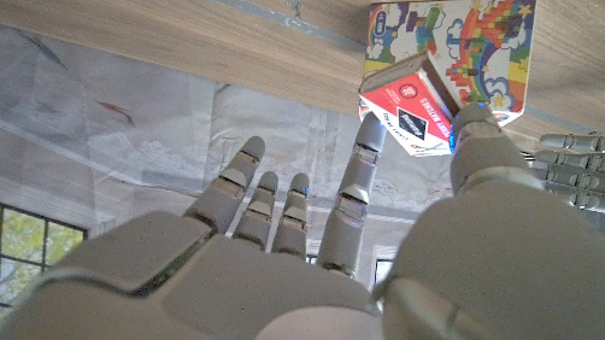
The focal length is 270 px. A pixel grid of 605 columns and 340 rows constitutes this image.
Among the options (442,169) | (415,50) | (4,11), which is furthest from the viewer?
(442,169)

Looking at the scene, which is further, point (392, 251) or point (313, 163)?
point (392, 251)

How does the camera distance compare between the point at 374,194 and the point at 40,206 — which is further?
the point at 374,194

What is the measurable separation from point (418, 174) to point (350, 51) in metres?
0.457

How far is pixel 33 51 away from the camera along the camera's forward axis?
43.1cm

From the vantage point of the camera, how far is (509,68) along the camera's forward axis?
8.50 inches

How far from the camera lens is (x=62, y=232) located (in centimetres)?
43.6

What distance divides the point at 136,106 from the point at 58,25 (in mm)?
128

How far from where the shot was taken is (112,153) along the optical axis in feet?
1.497

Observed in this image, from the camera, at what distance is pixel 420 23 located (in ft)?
0.784

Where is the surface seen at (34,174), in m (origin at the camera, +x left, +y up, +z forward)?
(0.415, -0.008, 0.423)

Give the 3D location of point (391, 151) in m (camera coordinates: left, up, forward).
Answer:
(-0.220, 0.040, 0.665)

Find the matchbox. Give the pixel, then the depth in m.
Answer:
[453,34], 0.230 m

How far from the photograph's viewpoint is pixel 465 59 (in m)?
0.225

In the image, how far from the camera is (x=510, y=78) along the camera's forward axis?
0.215m

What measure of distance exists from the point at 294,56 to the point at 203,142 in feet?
0.790

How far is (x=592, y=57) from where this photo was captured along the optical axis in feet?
0.929

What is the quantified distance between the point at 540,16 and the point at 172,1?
13.67 inches
